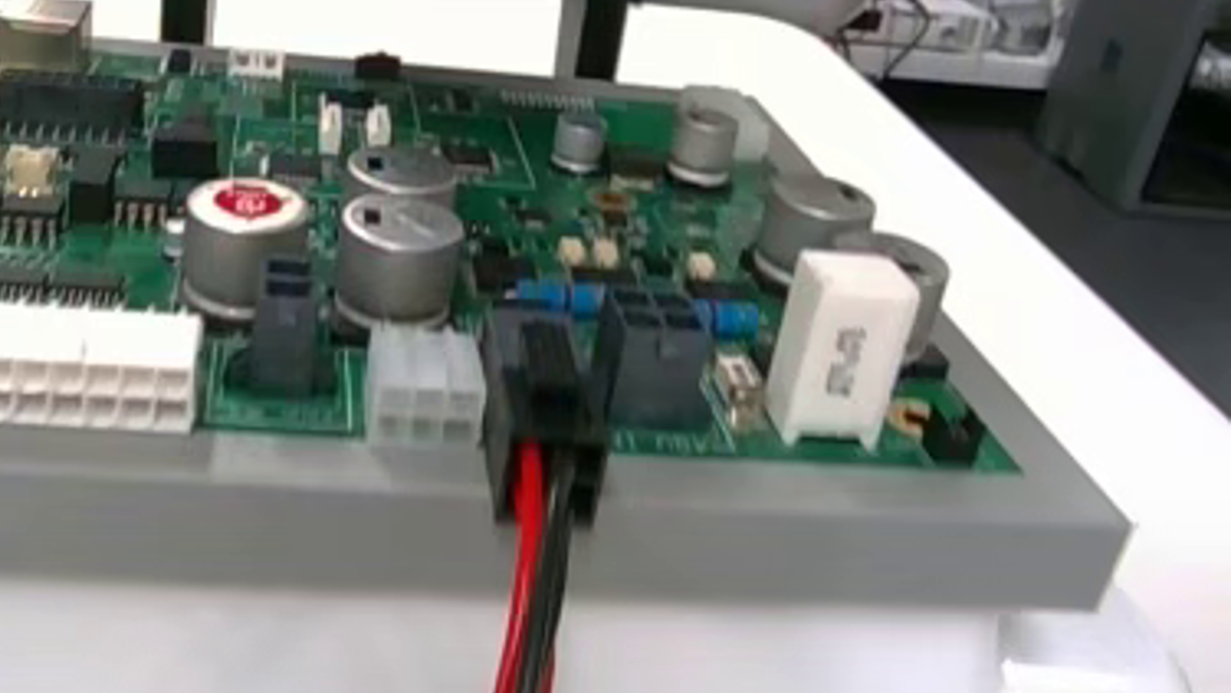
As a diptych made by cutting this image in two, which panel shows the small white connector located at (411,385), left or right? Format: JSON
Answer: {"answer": "left"}
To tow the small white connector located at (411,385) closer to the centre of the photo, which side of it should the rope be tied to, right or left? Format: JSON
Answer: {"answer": "right"}
